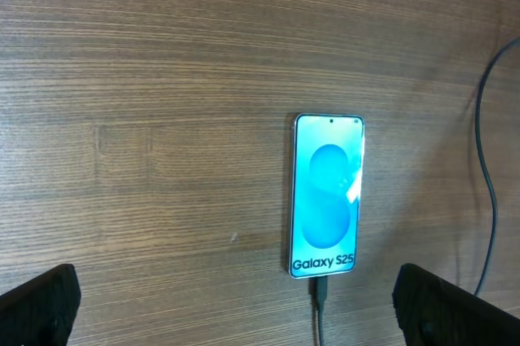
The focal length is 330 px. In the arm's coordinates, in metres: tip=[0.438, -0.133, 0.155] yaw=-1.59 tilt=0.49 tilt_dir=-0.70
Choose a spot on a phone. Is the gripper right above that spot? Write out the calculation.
Phone: at (326, 134)
Going straight down, the gripper lands at: (169, 192)
Gap right in the picture ≈ 0.135 m
Gap up in the picture ≈ 0.047 m
Picture right, in the arm's axes = (cos(yaw), sin(yaw)) = (cos(-1.59), sin(-1.59)) = (-0.019, -1.000)
Picture up, in the arm's axes = (-sin(yaw), cos(yaw)) = (1.000, -0.019)
Move = gap right × picture right + gap up × picture up = 0.135 × (-0.019, -1.000) + 0.047 × (1.000, -0.019) = (0.044, -0.136) m
Goal = tip + move = (0.438, -0.133) + (0.044, -0.136) = (0.482, -0.269) m
Length of the move = √(0.044² + (-0.136)²) = 0.143 m
Lined up (within 0.02 m)? 0.143 ≥ 0.02, so no
